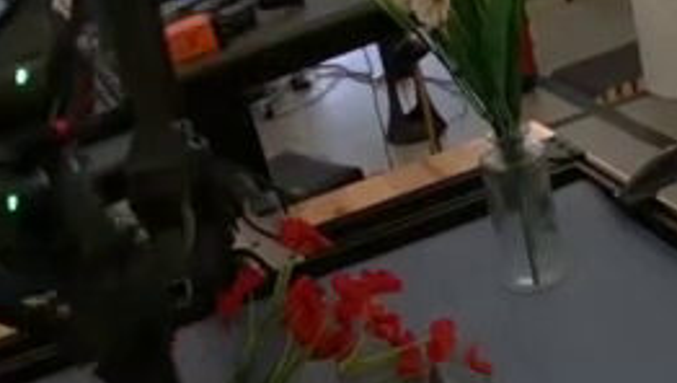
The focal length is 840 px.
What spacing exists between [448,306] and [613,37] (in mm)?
3473

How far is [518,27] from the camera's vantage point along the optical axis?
598 millimetres

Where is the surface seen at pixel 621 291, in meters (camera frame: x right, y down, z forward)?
(0.219, 0.078, 0.654)

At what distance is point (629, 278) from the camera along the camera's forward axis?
669mm

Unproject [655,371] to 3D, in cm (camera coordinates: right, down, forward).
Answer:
(21.2, 12.1, 56.3)

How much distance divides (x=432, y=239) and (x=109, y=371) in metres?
0.377

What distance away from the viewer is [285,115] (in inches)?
147.03

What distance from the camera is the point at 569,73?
11.946 ft

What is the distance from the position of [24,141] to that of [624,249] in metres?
0.482

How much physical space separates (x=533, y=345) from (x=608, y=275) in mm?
104

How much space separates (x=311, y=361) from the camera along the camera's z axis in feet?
2.185

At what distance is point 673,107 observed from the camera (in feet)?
10.091

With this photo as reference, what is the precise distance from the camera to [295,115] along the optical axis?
12.166 feet

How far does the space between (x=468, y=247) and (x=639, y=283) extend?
0.166 metres

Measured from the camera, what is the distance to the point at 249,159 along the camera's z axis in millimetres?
1168

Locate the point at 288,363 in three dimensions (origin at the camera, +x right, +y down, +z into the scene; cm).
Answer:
(-4.1, 13.8, 66.3)

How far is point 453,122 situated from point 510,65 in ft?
8.622

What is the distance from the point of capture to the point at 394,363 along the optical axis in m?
0.638
